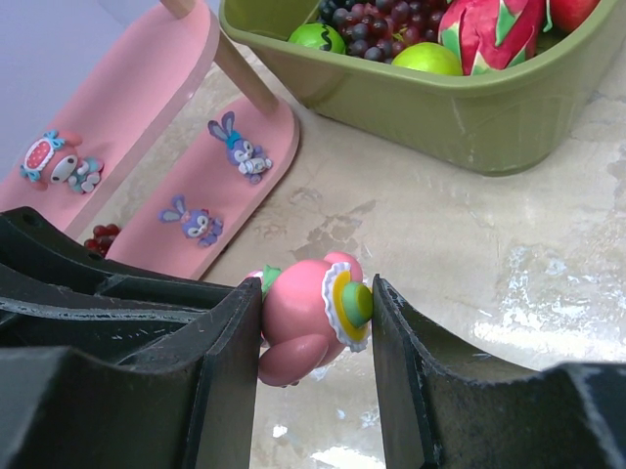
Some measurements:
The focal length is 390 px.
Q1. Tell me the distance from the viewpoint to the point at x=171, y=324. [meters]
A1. About 0.148 meters.

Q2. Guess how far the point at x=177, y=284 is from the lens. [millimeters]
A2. Close to 173 millimeters.

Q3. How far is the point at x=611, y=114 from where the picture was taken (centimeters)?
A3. 36.0 centimeters.

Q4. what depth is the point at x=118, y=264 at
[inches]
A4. Roughly 7.0 inches from the viewpoint.

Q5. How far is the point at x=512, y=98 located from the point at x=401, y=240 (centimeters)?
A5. ~18.6 centimeters

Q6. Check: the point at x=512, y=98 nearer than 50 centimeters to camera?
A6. yes

